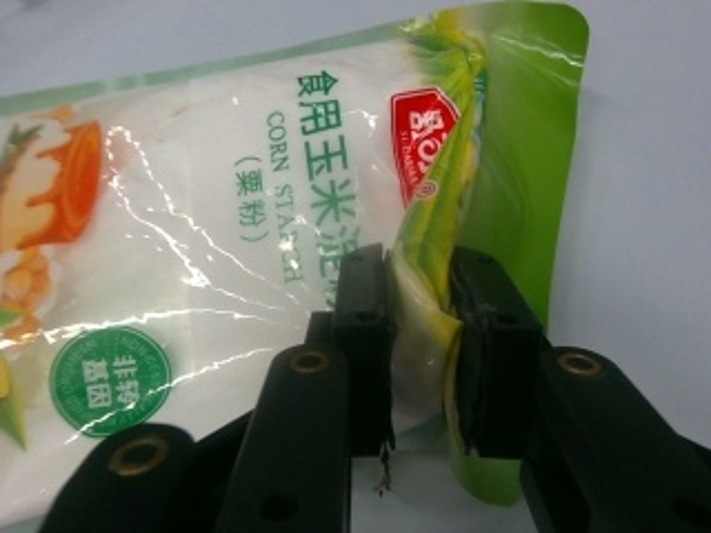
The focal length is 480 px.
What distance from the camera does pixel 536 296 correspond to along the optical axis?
12.5 cm

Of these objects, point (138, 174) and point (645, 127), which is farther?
point (645, 127)

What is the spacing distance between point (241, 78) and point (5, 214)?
0.224ft

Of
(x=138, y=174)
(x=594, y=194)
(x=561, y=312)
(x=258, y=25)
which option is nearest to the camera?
(x=138, y=174)

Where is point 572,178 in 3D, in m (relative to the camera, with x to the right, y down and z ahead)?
(0.073, -0.030, 0.161)

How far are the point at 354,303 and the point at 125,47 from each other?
18.5cm

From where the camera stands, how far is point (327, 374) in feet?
0.224

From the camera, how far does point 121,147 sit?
0.115 m

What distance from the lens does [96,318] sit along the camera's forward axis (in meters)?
0.094

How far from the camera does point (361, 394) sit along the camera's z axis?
7.6 centimetres

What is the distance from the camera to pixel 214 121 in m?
0.116

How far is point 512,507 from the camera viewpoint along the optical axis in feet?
0.313

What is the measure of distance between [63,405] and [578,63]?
168 mm

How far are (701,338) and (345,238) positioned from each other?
0.108 meters

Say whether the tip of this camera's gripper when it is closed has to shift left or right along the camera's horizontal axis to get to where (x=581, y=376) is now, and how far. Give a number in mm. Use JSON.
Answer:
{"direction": "right", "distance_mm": 20}

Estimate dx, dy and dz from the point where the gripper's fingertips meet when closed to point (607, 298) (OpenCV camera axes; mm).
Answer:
(63, 3, 28)

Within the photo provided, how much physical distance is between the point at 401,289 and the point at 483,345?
21 millimetres

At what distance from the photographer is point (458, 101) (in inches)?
4.57

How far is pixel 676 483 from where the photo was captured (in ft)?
0.160

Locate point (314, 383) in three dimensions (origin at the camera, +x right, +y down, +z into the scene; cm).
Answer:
(-0.6, 1.6, 6.7)

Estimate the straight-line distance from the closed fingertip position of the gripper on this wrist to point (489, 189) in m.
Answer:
0.039

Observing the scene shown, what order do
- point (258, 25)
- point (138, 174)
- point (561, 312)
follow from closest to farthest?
point (138, 174) → point (561, 312) → point (258, 25)

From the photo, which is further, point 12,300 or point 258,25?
point 258,25

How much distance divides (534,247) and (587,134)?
7.0 centimetres

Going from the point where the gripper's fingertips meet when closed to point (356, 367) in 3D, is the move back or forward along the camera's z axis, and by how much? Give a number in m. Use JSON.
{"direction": "back", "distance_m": 0.037}

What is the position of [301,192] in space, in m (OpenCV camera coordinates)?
(-0.011, -0.016, 0.103)

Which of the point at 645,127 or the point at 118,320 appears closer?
the point at 118,320
